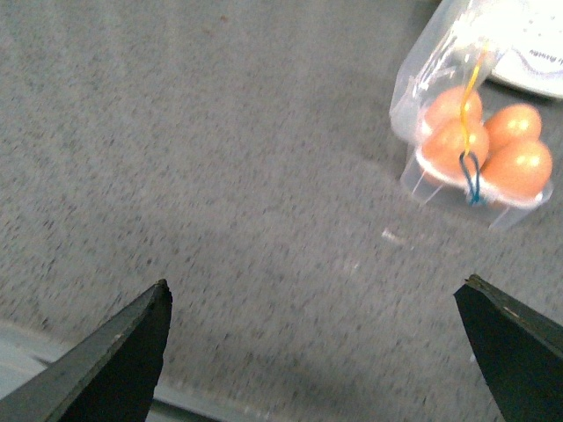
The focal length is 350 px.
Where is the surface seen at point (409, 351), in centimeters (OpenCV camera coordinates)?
(7.1, 7.5, 19.4)

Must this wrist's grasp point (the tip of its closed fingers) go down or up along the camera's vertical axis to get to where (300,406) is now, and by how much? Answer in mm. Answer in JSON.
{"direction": "down", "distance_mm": 70}

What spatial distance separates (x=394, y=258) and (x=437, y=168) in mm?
74

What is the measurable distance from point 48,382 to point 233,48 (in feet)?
1.259

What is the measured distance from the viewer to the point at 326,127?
315mm

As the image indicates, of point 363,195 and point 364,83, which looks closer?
point 363,195

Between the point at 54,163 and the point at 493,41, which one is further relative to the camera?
the point at 54,163

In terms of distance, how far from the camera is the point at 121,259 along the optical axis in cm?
20.1

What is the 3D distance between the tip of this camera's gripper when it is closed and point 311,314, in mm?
103

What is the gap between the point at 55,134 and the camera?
0.837 feet

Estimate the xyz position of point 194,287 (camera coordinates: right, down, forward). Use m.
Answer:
(-0.048, 0.040, 0.197)

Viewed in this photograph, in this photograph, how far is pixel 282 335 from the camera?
188 mm

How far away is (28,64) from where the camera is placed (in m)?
0.304

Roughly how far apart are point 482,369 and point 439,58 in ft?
0.614

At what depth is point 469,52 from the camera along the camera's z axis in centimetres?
19.8

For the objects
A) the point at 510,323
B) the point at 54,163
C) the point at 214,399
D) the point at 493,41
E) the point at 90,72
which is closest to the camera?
the point at 510,323

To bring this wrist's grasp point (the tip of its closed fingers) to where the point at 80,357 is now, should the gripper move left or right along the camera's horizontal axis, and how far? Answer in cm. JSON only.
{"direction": "left", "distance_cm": 4.8}

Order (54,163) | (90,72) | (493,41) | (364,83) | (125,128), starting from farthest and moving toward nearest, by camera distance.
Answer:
(364,83) → (90,72) → (125,128) → (54,163) → (493,41)

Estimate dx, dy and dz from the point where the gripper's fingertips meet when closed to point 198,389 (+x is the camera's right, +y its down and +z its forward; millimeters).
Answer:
(-48, 60, 63)

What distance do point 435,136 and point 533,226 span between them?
0.116 m

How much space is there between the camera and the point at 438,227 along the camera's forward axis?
0.850ft

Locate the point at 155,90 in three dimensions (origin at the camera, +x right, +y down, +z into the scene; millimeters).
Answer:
(-111, -111, 308)

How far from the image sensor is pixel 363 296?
211 millimetres

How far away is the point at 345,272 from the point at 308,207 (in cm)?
5.6

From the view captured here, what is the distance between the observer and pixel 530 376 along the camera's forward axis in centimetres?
7.6

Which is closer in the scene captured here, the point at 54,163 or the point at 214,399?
the point at 214,399

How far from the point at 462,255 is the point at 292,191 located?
12.8 cm
